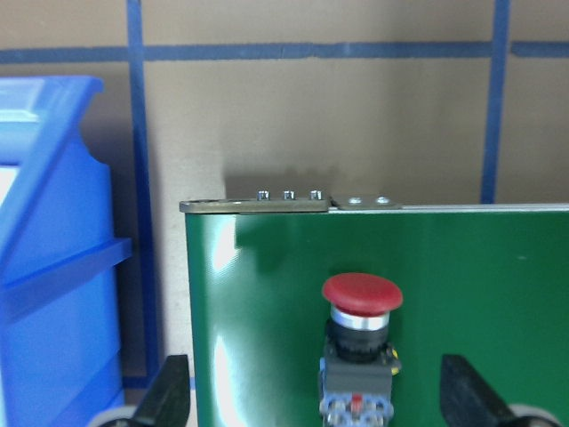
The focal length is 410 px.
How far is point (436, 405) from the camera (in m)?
0.233
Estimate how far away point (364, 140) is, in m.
0.279
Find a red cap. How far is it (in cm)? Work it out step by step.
Location: (358, 294)
Edges: (324, 294), (401, 294)
Size in the image = 401 - 324 = 77 px
Real size ≈ 4.1 cm
Depth = focal length * real size / size in the image = 410 * 4.1 / 77 = 21.8 cm
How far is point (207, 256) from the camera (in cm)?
22.5
